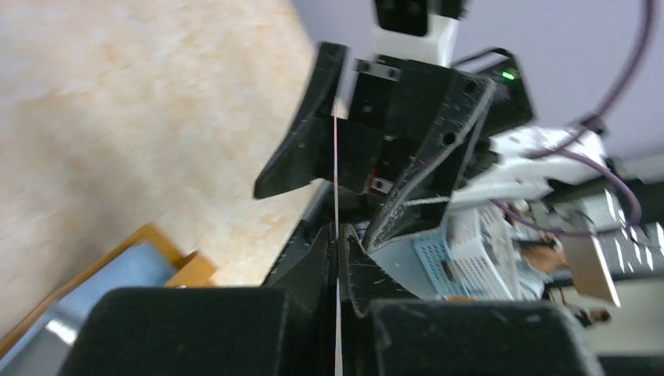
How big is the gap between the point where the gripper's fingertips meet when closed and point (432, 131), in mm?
90

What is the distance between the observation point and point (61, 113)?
259 mm

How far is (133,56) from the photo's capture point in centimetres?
32.5

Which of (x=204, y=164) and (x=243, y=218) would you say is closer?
(x=204, y=164)

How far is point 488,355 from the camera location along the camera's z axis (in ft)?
0.097

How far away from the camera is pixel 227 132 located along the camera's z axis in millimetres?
410

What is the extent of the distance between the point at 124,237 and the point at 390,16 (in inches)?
10.49

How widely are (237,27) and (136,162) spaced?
277mm

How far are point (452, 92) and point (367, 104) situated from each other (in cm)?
6.8

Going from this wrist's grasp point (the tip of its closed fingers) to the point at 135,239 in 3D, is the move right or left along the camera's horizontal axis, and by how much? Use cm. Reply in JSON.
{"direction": "left", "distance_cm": 14.6}

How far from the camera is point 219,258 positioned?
0.353 m

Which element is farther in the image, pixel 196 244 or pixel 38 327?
pixel 196 244

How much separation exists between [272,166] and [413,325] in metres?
0.177

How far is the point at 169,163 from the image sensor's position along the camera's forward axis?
331mm

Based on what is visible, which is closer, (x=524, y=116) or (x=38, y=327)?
(x=38, y=327)

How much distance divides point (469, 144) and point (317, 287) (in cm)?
16.3

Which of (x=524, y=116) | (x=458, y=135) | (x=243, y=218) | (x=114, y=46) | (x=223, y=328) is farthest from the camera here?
(x=243, y=218)

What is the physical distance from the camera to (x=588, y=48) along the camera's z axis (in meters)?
0.609

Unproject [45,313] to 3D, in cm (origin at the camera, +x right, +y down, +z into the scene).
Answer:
(-18.8, 8.1, 21.6)

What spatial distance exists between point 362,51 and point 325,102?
1.770 ft

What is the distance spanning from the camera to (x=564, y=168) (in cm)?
42.2

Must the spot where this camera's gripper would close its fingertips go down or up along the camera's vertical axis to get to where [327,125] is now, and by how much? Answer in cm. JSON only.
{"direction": "up", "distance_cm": 6.3}

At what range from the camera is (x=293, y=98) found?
561 mm

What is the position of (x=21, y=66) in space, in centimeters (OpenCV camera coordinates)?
(-23.1, -8.9, 24.5)

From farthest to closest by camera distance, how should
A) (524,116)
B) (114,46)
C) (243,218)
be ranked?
(243,218) > (114,46) > (524,116)

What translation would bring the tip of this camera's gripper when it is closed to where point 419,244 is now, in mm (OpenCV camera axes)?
(204, 120, 696)

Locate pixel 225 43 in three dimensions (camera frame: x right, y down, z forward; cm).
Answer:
(-14.9, -19.3, 44.9)
